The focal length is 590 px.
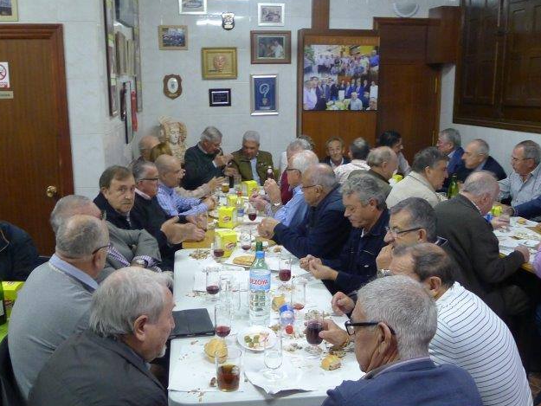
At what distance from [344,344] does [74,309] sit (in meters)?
1.19

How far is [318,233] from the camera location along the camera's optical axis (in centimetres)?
401

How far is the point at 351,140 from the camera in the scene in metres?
8.73

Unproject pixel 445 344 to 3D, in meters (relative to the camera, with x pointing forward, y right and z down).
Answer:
(2.17, 0.65, 0.53)

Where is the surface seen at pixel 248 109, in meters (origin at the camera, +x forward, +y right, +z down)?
(8.69, -0.32, -1.37)

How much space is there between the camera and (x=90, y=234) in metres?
2.60

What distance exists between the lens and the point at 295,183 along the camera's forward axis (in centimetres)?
537

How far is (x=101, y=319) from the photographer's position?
1.97 meters

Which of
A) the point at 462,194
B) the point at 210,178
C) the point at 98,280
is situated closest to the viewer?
the point at 98,280

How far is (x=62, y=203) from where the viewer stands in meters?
3.39

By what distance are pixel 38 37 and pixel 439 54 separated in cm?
575

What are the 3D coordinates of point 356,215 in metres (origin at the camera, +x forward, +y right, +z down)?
(3.63, 0.52, 0.08)

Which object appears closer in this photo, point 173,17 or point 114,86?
point 114,86

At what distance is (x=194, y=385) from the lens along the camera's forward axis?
2.36 meters

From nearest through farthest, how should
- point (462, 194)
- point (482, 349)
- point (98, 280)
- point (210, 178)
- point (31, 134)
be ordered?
1. point (482, 349)
2. point (98, 280)
3. point (462, 194)
4. point (31, 134)
5. point (210, 178)

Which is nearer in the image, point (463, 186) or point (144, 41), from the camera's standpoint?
point (463, 186)

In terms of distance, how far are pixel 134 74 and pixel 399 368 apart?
6604 mm

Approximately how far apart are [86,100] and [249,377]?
3.50 metres

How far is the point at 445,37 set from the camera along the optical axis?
851 cm

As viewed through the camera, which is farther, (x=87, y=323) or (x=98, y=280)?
(x=98, y=280)

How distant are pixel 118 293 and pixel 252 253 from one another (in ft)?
7.39

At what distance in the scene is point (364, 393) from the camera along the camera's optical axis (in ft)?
5.24

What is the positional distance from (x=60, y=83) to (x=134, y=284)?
356cm
